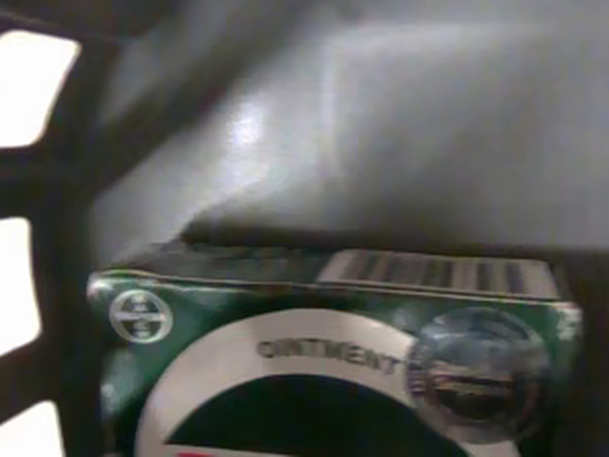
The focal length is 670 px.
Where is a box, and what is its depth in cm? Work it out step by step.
Location: (338, 390)
Edges: (114, 449), (550, 453)
Span in the image = √((550 - 114)² + (453 - 449)²) = 436 px
True span ≈ 6.3 cm
Depth = focal length × true span / span in the image = 670 × 6.3 / 436 = 9.7 cm
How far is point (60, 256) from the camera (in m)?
0.107
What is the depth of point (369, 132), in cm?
10.2
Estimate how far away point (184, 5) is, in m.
0.096
